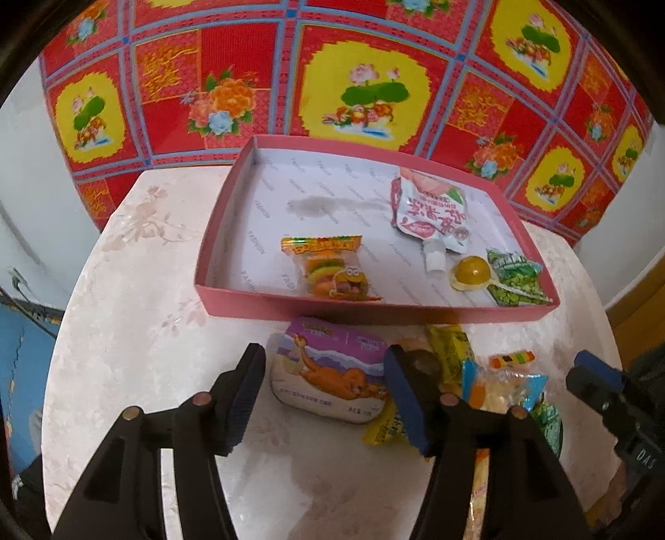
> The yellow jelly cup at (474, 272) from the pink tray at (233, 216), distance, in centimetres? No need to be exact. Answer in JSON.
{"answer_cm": 19}
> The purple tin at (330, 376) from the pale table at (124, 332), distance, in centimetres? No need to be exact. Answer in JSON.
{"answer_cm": 13}
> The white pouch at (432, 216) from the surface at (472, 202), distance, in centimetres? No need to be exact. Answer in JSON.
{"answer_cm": 13}
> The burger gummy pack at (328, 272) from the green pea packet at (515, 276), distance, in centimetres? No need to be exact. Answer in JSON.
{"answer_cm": 16}
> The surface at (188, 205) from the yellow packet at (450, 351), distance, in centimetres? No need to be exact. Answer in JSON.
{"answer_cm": 22}
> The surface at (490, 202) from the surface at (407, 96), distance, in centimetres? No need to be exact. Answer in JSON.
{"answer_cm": 16}
